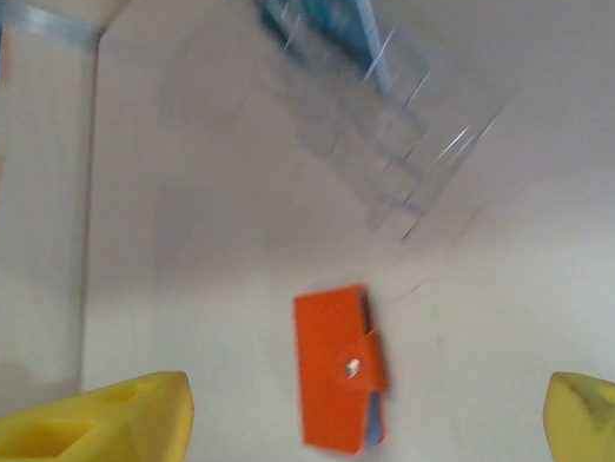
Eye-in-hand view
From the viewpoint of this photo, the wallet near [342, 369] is 0.298 meters away.
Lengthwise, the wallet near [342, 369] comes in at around 0.101 meters.
